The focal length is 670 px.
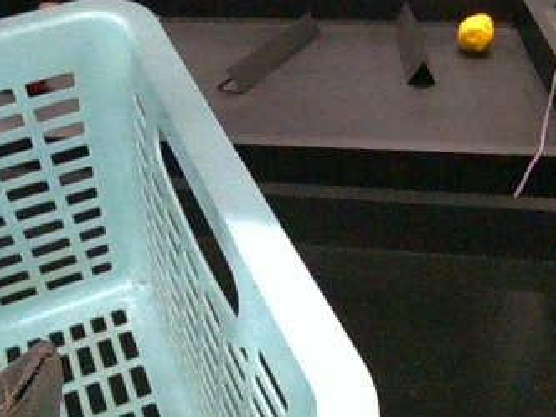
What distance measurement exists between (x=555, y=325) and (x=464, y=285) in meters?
0.102

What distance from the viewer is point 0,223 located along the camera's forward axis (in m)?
0.393

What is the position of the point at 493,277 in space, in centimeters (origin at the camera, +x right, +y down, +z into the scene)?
(24.2, 7.7, 74.7)

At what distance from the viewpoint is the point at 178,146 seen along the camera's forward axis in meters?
0.284

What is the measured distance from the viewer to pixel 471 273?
2.471 feet

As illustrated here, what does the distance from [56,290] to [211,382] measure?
158mm

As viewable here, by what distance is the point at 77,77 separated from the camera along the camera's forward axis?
0.358 metres

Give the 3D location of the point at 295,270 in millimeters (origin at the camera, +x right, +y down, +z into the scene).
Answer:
(6, 21, 225)

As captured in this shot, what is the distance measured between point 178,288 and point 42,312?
0.134m

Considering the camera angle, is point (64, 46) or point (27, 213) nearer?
point (64, 46)

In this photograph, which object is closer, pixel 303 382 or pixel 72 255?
pixel 303 382

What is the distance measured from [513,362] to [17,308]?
0.460 metres

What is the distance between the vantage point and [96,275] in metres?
0.441

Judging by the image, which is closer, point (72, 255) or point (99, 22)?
point (99, 22)

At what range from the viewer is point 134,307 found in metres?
0.447

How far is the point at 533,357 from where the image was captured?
648mm

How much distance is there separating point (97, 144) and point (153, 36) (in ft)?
0.259

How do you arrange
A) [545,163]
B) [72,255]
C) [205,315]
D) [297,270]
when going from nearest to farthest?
1. [297,270]
2. [205,315]
3. [72,255]
4. [545,163]

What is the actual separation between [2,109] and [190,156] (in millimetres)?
135

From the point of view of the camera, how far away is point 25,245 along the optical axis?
403mm

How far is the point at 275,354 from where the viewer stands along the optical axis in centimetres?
21.7

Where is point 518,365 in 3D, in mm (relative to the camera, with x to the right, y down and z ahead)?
(232, 152, 639)

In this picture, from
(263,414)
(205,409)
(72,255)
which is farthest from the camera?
(72,255)
